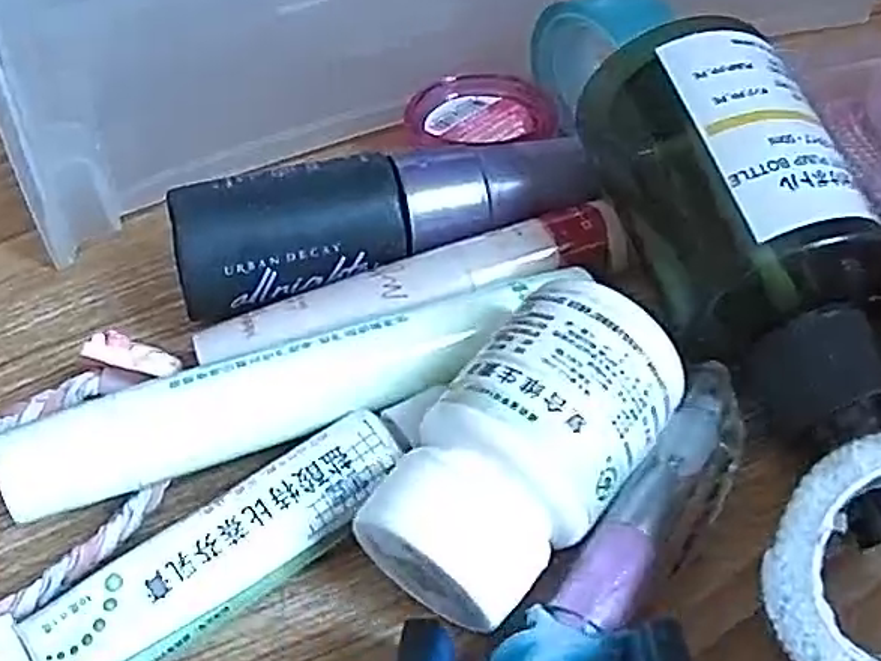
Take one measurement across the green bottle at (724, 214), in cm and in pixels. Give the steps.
Physical size ≈ 3.8 cm
Edges: (642, 258), (840, 152)
Apparent size = sqrt((840 - 642)^2 + (258 - 152)^2) = 225 px
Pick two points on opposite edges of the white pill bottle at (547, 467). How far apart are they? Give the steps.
Physical size ≈ 2.7 cm
Edges: (446, 391), (603, 509)
Apparent size = sqrt((603 - 446)^2 + (509 - 391)^2) = 196 px
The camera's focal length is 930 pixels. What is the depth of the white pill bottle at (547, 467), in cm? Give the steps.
Depth = focal length * physical size / apparent size = 930 * 2.7 / 196 = 12.8 cm
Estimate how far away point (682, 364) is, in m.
0.150
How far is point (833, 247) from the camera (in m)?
0.136
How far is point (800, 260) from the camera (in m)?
0.136
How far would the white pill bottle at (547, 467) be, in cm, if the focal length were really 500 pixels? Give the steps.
Depth = focal length * physical size / apparent size = 500 * 2.7 / 196 = 6.9 cm
